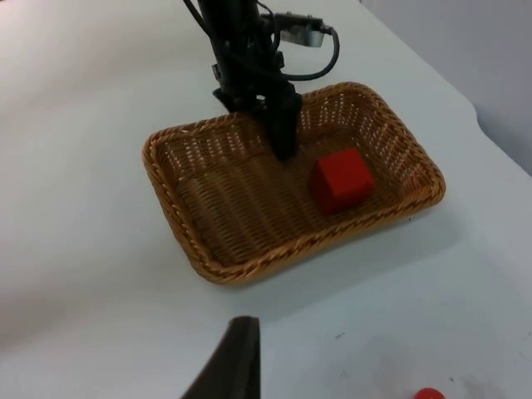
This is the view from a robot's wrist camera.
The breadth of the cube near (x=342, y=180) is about 7.0 centimetres.
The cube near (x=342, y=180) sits 53.8 centimetres from the camera.
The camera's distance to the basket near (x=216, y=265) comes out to 47.2 centimetres.
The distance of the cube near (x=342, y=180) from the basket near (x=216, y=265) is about 16.6 centimetres.
